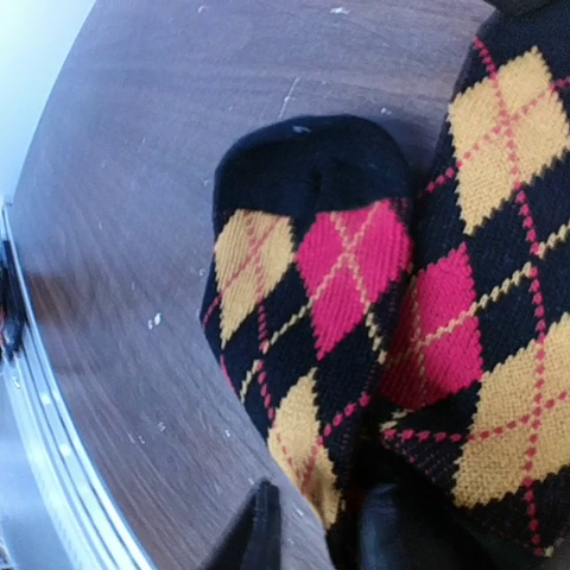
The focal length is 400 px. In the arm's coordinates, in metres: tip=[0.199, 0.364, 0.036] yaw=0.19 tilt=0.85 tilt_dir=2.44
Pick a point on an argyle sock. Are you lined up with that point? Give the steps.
Argyle sock: pixel (312, 202)
Where the gripper would land if lowered straight down: (323, 498)
Error right in the picture ~ -0.006 m
Error up in the picture ~ 0.083 m
Picture right, in the arm's axes = (cos(yaw), sin(yaw)) = (cos(0.19), sin(0.19)) = (0.982, 0.189)
Picture up, in the arm's axes = (-sin(yaw), cos(yaw)) = (-0.189, 0.982)
Move = error right * picture right + error up * picture up = -0.006 * (0.982, 0.189) + 0.083 * (-0.189, 0.982) = (-0.022, 0.080) m
Goal = tip + move = (0.199, 0.364) + (-0.022, 0.080) = (0.177, 0.444) m
Distance to move = sqrt((-0.022)**2 + 0.080**2) = 0.083 m
Lined up (within 0.02 m)? 0.083 >= 0.02, so no
